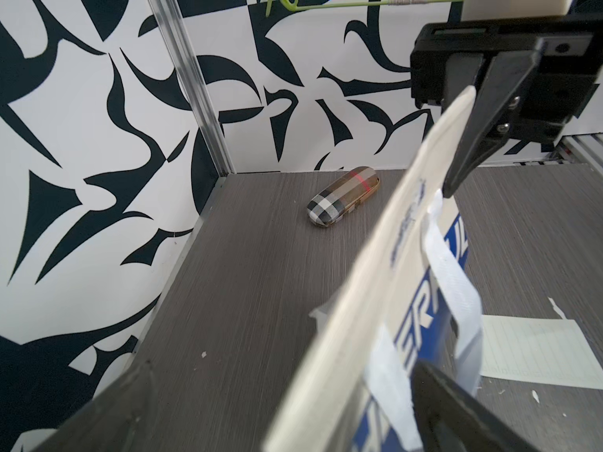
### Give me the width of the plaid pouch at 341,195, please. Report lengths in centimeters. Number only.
6.0

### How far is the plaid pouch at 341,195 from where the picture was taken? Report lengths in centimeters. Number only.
47.9

